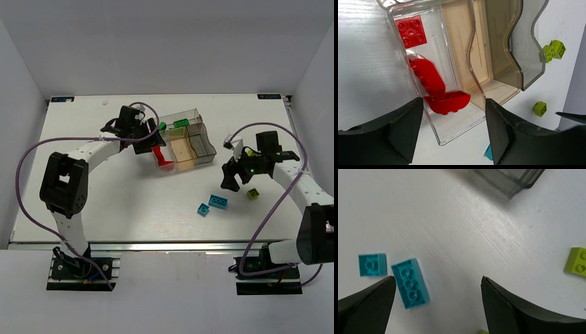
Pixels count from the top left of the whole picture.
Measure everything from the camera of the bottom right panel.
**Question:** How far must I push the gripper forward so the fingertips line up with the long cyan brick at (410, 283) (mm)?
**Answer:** 50 mm

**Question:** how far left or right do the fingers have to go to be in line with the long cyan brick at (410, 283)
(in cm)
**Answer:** 4.3 cm to the left

